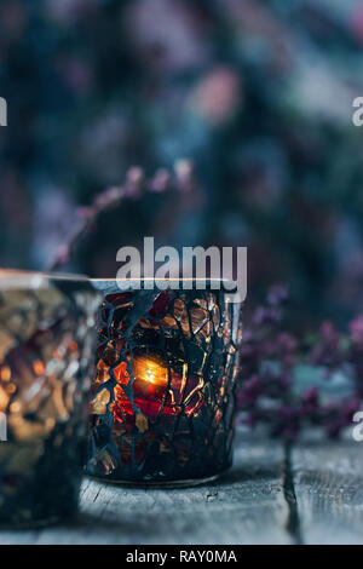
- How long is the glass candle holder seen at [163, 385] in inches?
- The estimate for the length of the glass candle holder seen at [163, 385] is 3.0 inches.
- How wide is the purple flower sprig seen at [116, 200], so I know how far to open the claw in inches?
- The true width of the purple flower sprig seen at [116, 200] is 0.3 inches.
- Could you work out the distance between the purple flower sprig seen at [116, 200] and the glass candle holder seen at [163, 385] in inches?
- The glass candle holder seen at [163, 385] lies at a distance from the purple flower sprig seen at [116, 200] of about 4.8 inches.
